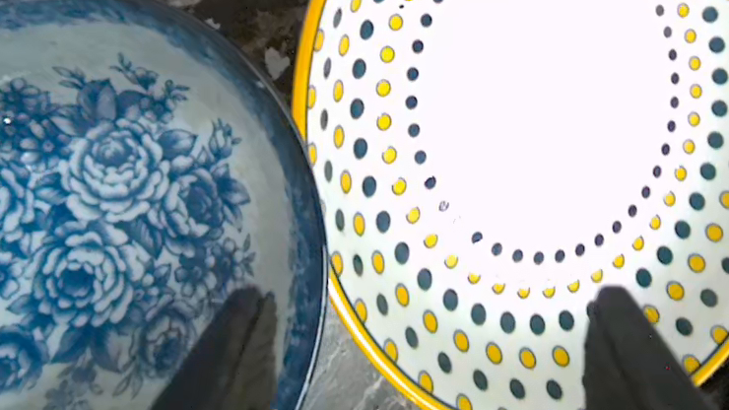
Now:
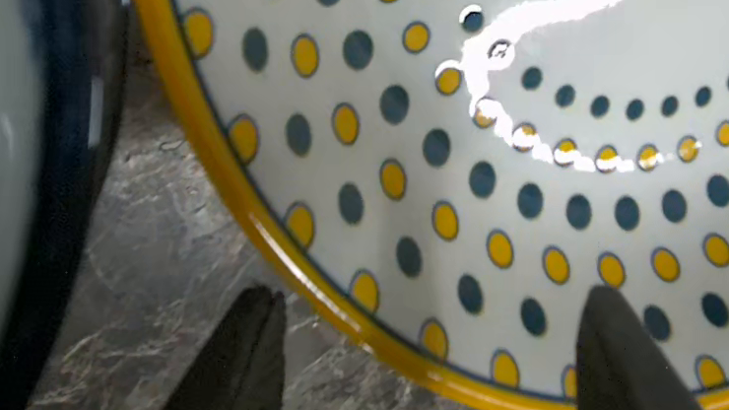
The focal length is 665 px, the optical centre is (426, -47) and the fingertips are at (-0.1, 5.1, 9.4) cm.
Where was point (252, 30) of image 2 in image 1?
[355, 255]
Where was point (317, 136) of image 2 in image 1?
[390, 303]
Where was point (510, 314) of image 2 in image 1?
[504, 388]
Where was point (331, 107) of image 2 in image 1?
[394, 287]
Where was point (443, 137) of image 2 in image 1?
[453, 293]
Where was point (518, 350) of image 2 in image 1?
[511, 407]
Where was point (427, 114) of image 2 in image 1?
[442, 282]
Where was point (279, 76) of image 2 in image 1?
[369, 276]
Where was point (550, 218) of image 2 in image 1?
[521, 330]
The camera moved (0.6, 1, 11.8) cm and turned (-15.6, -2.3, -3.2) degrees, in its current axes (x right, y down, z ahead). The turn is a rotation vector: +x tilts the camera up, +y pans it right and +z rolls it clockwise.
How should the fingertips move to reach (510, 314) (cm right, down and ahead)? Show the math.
In image 1: (504, 388)
Lens distortion: small, but non-square pixels can throw off triangulation
Depth by eye: about 12.6 cm
Right of the camera: about 1.6 cm
Down from the camera: about 6.4 cm
From the fingertips = (right, down, depth) - fingertips = (1.6, 6.4, 12.6) - (-0.1, 5.1, 9.4) = (1.7, 1.3, 3.2) cm
Is that point where the fingertips would close? no
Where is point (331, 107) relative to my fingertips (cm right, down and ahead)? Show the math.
In image 1: (394, 287)
Lens distortion: small, but non-square pixels can throw off triangulation
Depth by eye: about 11.3 cm
Right of the camera = (x - centre x) * depth / focal length = (331 - 426) * 11.3 / 665 = -1.6 cm
Down from the camera = (y - centre y) * depth / focal length = (107 - (-47)) * 11.3 / 665 = 2.6 cm
From the fingertips = (right, down, depth) - fingertips = (-1.6, 2.6, 11.3) - (-0.1, 5.1, 9.4) = (-1.5, -2.5, 1.9) cm
Is that point where the fingertips would close? no
